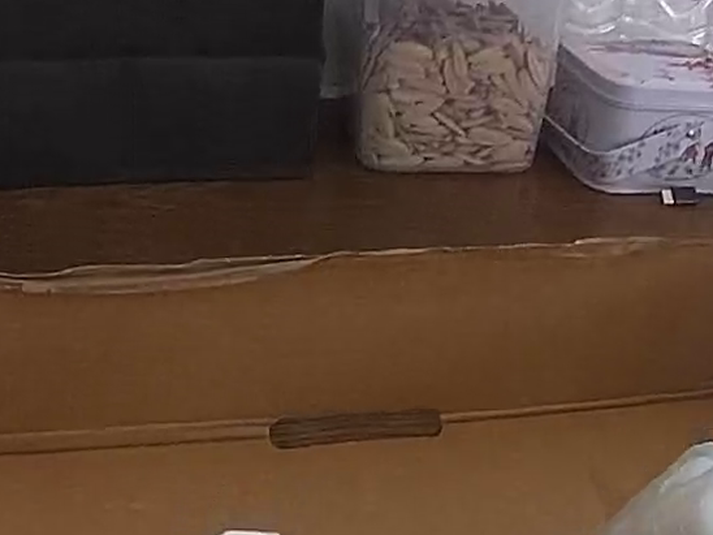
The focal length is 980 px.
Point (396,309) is 49 millimeters above the tabletop.
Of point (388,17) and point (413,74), point (388,17) is higher.
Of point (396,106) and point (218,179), point (218,179) is lower.
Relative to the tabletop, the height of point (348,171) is 0 millimeters.
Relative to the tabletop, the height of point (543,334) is 36 millimeters.
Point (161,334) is 45 millimeters above the tabletop.
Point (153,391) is 23 millimeters above the tabletop.
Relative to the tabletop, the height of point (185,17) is 84 millimeters.
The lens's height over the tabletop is 220 millimeters.
